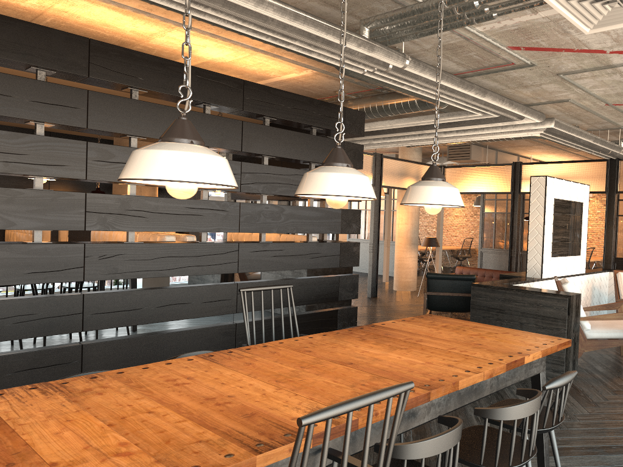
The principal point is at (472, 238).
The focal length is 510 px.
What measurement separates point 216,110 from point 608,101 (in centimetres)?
448

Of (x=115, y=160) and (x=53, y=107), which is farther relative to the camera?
(x=115, y=160)

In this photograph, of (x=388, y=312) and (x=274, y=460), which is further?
(x=388, y=312)

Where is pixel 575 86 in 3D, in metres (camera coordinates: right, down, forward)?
(1.18, -1.75, 5.82)

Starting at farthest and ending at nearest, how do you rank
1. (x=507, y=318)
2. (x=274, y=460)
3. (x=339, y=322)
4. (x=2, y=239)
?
(x=2, y=239) → (x=339, y=322) → (x=507, y=318) → (x=274, y=460)

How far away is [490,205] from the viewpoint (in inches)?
461

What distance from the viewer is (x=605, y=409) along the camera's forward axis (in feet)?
13.5

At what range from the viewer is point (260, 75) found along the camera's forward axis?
5.88m

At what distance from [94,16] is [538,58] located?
391cm

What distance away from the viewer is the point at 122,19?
4.35 meters

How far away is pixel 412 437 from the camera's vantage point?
11.3 ft

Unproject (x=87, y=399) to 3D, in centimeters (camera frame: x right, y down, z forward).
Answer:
(-135, 57, 178)

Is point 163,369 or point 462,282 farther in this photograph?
point 462,282

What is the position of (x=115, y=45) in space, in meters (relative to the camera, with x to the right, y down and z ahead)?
(-2.78, -1.50, 3.93)

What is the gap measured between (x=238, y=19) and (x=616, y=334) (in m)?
4.39

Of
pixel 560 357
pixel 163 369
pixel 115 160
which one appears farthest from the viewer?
pixel 560 357

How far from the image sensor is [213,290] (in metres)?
4.65

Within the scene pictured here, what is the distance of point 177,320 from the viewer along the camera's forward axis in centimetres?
441

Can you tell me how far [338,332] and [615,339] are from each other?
10.8 feet

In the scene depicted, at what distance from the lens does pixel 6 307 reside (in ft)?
11.5

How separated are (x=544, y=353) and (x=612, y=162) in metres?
6.76

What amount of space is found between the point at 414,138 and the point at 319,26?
417 cm

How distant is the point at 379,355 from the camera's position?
8.30 ft
